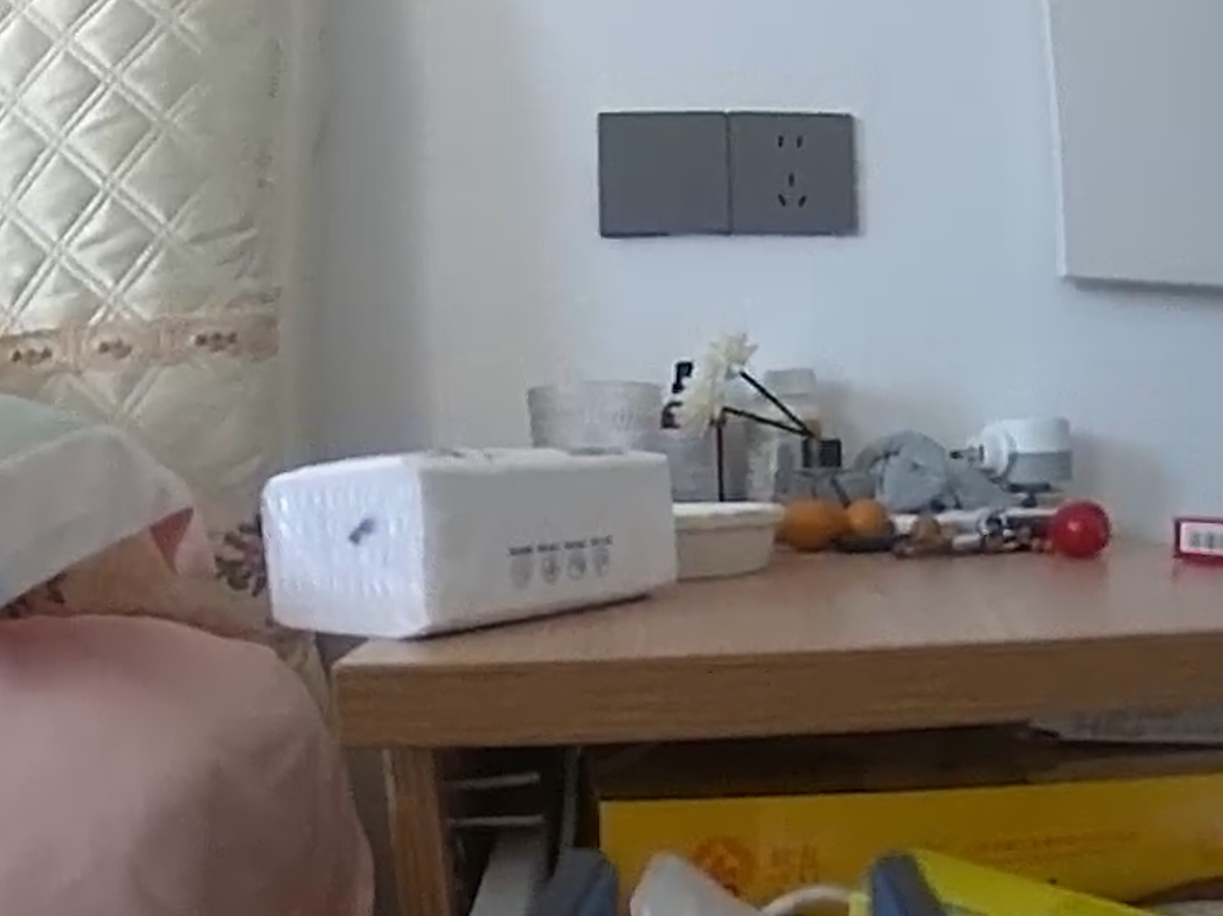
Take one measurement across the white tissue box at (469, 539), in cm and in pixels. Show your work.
Real size ≈ 15.8 cm
Edges: (267, 556), (671, 524)
Apparent size = √((671 − 267)² + (556 − 524)²) = 405 px
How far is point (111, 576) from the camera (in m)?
0.519
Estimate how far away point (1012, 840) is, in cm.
42.5
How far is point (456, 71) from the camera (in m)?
0.758
